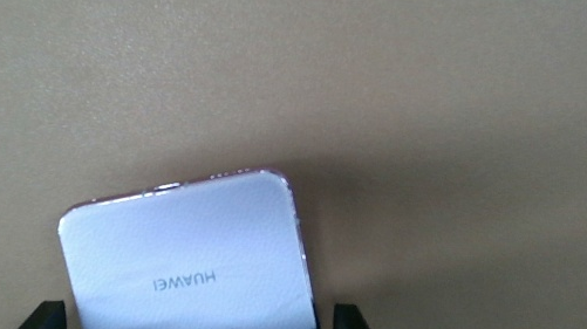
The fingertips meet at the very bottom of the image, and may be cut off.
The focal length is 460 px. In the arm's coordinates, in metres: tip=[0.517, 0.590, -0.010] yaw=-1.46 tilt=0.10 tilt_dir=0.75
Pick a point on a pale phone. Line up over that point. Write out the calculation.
Pale phone: pixel (196, 295)
Spot straight below the gripper: (204, 315)
Gap right in the picture ≈ 0.002 m
Gap up in the picture ≈ 0.020 m
Picture right, in the arm's axes = (cos(yaw), sin(yaw)) = (cos(-1.46), sin(-1.46)) = (0.111, -0.994)
Picture up, in the arm's axes = (-sin(yaw), cos(yaw)) = (0.994, 0.111)
Move = gap right · picture right + gap up · picture up = 0.002 · (0.111, -0.994) + 0.020 · (0.994, 0.111) = (0.020, 0.000) m
Target = tip + move = (0.517, 0.590) + (0.020, 0.000) = (0.537, 0.590) m
Length of the move = √(0.020² + 0.000²) = 0.02000 m
Lined up before moving (within 0.02 m)? 0.02000 ≥ 0.02, so no
